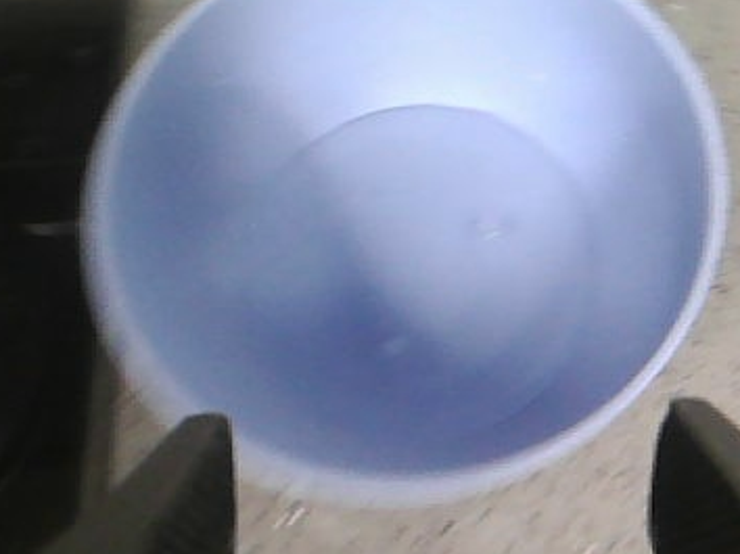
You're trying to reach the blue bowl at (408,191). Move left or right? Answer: With the gripper as reference, the blue bowl at (408,191) sits to the left.
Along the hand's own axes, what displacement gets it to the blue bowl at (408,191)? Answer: Measured from the fingertips in the tool frame, the blue bowl at (408,191) lies 1.1 centimetres left, 3.5 centimetres down and 19.3 centimetres forward.
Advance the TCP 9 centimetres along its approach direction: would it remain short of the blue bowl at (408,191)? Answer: yes
